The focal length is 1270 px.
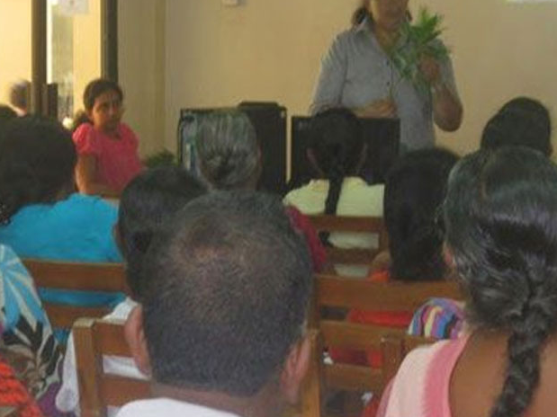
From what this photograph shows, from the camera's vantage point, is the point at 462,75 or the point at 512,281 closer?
the point at 512,281

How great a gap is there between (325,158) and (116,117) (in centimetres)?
241

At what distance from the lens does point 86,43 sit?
25.6ft

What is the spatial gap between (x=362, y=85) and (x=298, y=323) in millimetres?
4458

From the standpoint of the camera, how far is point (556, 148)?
7.07 metres

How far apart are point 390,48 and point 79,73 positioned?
2837 millimetres

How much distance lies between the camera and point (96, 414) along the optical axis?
2312mm

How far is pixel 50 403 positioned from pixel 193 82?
226 inches

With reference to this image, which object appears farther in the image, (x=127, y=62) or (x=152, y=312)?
(x=127, y=62)

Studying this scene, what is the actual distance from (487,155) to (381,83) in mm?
3799

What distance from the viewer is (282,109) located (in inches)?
247

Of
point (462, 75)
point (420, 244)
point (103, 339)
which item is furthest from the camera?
point (462, 75)

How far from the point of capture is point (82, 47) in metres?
7.78

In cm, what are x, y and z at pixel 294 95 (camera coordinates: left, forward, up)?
(-10, 782, 70)

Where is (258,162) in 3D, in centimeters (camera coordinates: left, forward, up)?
(6, 377, 14)

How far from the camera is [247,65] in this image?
798cm

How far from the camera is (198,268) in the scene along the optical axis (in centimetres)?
124

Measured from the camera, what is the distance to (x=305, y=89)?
25.5ft

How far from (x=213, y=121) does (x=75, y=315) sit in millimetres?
948

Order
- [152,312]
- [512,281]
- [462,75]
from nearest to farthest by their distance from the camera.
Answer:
[152,312] < [512,281] < [462,75]

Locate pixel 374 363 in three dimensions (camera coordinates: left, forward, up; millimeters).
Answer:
(-208, 2740, -335)

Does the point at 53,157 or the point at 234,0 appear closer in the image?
the point at 53,157

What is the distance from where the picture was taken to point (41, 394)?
2.55 m
